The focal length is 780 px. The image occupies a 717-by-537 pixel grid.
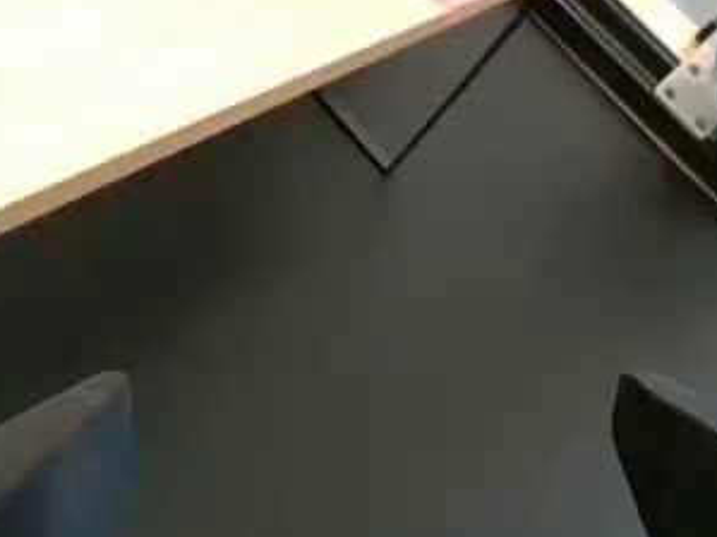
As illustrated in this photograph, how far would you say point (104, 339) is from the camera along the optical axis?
1.032 ft

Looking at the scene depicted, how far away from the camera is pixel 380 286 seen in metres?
0.396

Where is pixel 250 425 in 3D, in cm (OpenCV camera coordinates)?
(-4.6, 6.6, 32.5)

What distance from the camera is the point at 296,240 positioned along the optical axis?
38.6 centimetres

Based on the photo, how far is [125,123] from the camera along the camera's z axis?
0.189m

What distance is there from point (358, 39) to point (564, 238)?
26.9 cm

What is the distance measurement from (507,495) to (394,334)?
92mm

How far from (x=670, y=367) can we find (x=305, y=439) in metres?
0.242

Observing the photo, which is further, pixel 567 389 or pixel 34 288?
pixel 567 389

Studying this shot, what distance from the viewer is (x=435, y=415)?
37.1cm

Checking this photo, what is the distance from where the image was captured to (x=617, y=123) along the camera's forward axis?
1.862 feet

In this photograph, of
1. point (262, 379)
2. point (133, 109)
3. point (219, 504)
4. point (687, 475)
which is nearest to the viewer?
point (687, 475)

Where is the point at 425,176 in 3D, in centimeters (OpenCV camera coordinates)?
(3.7, -5.3, 45.1)

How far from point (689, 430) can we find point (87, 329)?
0.269m

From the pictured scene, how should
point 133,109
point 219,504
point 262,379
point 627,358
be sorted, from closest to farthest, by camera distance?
point 133,109, point 219,504, point 262,379, point 627,358

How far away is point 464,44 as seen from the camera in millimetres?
534

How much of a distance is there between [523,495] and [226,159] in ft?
0.718

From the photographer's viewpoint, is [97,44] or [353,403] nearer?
[97,44]

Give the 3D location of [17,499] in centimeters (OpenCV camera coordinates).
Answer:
(-3.2, 2.2, 7.0)

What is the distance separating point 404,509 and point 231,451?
8.1 centimetres

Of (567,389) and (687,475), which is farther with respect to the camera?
(567,389)

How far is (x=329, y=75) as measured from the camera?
0.242 metres

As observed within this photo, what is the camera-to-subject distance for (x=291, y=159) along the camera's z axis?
0.411m
